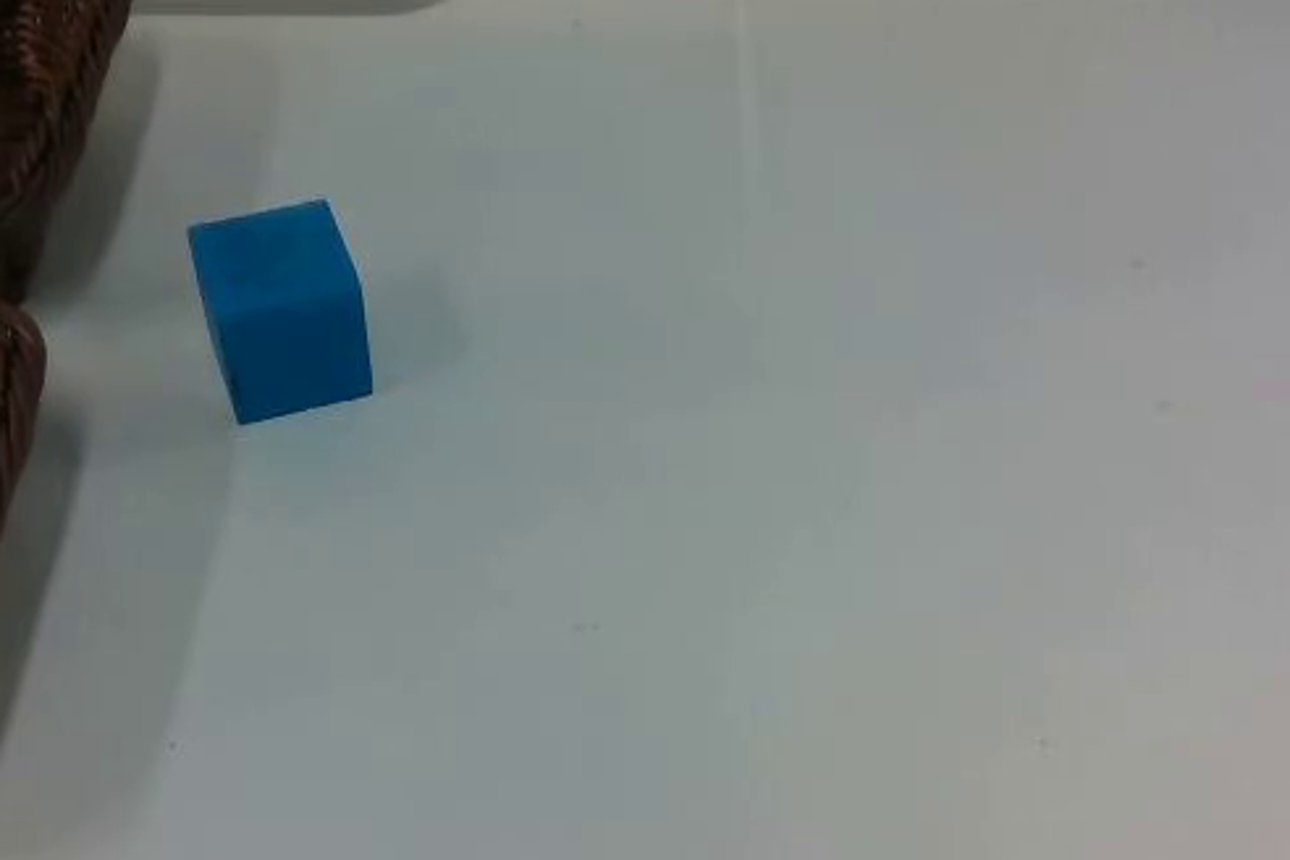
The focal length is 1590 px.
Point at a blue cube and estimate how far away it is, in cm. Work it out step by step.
Location: (281, 310)
Endpoints: (262, 211), (308, 410)
Size in pixels = √((308 − 262)² + (410 − 211)²) = 204 px
Physical size ≈ 6.8 cm
Distance from the camera = focal length × physical size ÷ size in pixels = 1590 × 6.8 ÷ 204 = 53.0 cm
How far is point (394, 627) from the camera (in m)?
0.489
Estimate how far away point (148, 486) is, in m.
0.529
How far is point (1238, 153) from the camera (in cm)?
63.1
